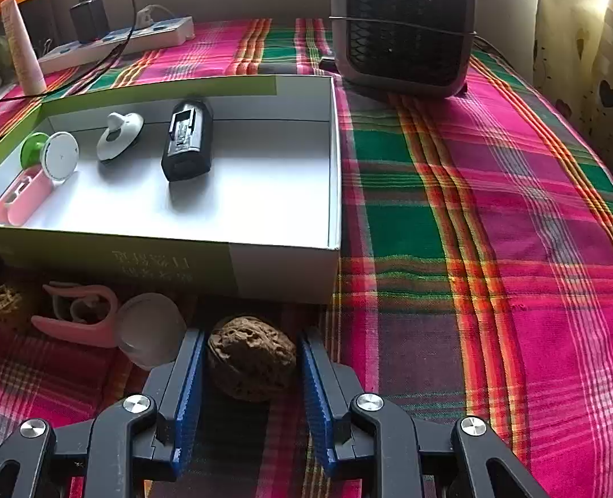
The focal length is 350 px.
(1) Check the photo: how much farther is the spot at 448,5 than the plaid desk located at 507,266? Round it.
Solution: About 4 cm
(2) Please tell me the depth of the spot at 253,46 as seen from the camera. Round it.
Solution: About 36 cm
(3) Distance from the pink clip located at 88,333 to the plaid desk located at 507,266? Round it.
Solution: About 19 cm
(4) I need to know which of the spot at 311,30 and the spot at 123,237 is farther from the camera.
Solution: The spot at 311,30
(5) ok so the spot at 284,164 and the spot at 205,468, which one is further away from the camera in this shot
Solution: The spot at 284,164
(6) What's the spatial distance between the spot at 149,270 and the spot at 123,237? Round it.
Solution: About 2 cm
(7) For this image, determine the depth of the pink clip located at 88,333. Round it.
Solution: About 11 cm
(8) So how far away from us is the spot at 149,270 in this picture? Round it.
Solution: About 13 cm
